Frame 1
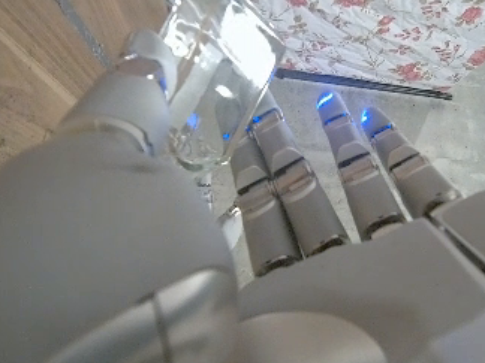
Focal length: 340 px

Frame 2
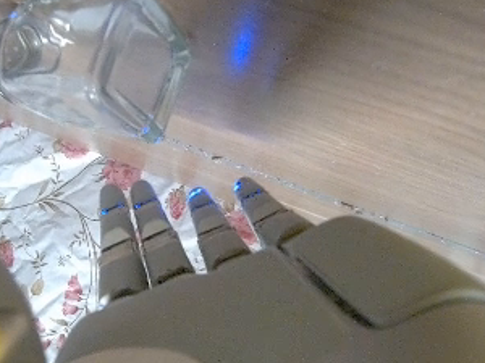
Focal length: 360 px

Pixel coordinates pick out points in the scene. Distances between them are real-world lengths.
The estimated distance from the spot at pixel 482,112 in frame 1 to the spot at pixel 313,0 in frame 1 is 81.1 centimetres.
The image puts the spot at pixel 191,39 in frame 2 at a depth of 13.2 centimetres.
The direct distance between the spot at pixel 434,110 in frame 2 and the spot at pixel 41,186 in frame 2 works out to 53.5 centimetres.
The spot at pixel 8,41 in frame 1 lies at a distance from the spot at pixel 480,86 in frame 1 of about 131.2 centimetres.
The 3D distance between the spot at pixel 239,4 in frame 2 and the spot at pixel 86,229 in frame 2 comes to 47.9 centimetres.
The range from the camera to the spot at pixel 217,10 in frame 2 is 11.4 centimetres.
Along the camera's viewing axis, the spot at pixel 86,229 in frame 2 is 51.0 centimetres out.
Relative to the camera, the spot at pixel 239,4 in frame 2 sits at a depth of 10.9 centimetres.
